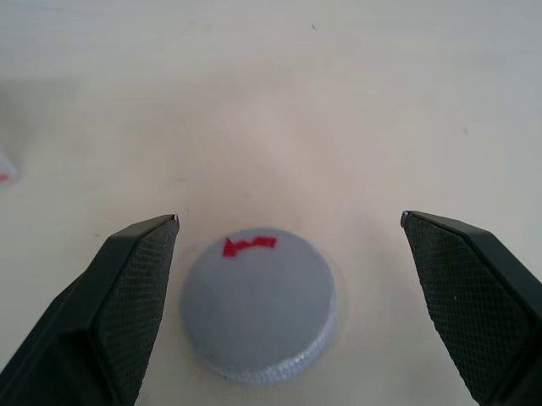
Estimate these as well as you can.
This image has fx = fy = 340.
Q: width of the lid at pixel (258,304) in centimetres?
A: Looks like 4.7 cm.
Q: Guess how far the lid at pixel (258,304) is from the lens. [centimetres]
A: Around 10.0 cm.
